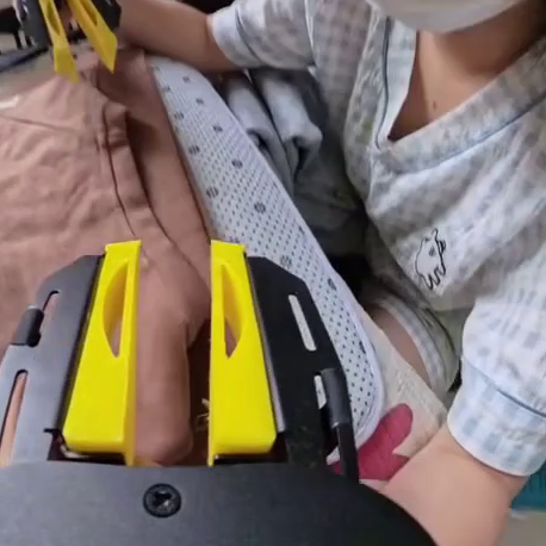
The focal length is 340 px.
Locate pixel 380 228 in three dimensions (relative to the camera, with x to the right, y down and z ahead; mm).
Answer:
(162, -62, 495)

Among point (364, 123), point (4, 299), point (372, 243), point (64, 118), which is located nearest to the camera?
point (4, 299)

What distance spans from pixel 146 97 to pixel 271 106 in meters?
0.199

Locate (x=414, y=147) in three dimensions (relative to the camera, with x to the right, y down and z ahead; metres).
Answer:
(0.173, -0.139, 0.370)

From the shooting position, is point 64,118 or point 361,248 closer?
point 64,118

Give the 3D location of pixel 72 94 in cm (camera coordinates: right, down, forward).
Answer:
(-25.7, -24.1, 34.8)

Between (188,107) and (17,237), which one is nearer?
(17,237)

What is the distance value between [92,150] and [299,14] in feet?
1.049

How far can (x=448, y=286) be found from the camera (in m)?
0.395

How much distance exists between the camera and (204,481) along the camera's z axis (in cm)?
5.3

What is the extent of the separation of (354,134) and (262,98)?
0.155 metres

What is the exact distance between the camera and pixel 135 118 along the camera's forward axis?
0.334 m

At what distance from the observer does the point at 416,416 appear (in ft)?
0.971

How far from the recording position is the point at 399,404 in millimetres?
289

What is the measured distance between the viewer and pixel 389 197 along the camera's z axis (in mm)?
441

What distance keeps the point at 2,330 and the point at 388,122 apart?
0.494 m

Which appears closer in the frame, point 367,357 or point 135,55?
point 367,357

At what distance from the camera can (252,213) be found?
0.320m

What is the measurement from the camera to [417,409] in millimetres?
301

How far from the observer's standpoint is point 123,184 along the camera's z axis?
11.29 inches

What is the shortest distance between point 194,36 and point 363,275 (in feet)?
1.812

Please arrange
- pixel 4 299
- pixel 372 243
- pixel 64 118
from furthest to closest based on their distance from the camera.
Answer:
pixel 372 243 > pixel 64 118 > pixel 4 299

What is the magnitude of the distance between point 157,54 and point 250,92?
0.525 feet
